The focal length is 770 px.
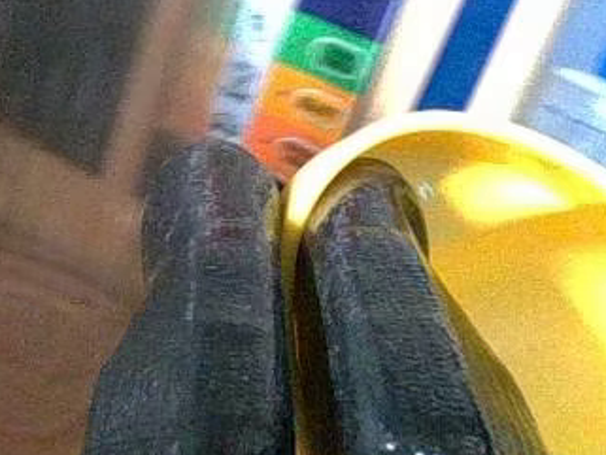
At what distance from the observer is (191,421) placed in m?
0.057

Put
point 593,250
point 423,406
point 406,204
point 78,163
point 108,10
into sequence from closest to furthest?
point 423,406
point 406,204
point 593,250
point 108,10
point 78,163

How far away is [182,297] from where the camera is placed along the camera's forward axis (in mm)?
66

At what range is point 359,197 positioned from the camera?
0.277 feet

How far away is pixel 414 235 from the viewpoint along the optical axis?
83 millimetres

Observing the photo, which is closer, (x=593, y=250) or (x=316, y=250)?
(x=316, y=250)

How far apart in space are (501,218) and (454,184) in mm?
11

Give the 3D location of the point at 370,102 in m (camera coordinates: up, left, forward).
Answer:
(0.043, -0.023, 0.263)

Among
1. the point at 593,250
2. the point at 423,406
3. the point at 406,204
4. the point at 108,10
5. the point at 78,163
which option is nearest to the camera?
the point at 423,406

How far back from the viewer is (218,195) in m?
0.080

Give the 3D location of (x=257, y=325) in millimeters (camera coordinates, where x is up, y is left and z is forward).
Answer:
(-8, 4, 64)

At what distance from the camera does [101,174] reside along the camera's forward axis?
259 mm

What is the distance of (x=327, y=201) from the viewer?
0.086 metres

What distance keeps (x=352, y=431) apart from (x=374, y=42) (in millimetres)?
211

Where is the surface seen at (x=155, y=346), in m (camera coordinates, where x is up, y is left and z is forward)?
(-0.010, 0.012, 0.064)

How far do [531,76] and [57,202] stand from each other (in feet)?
0.543

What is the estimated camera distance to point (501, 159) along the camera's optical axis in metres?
0.108

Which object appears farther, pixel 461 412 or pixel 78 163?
pixel 78 163

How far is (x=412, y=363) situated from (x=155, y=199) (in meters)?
0.038

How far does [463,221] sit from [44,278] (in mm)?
199

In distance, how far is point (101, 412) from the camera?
0.207ft

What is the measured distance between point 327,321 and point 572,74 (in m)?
0.215

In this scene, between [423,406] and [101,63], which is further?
[101,63]
